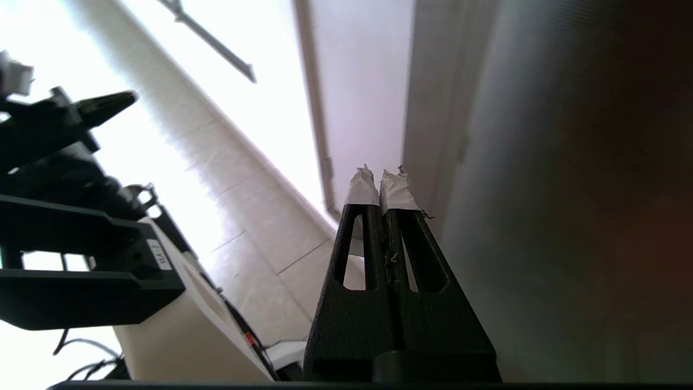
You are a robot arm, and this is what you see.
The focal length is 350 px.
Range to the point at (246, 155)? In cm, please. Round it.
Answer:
around 208cm
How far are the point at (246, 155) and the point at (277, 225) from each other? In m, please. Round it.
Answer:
around 0.57m
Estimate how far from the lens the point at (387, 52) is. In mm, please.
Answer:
around 706mm
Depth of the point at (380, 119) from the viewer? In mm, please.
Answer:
around 848mm
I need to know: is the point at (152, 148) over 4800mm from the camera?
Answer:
no
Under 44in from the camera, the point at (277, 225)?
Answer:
no
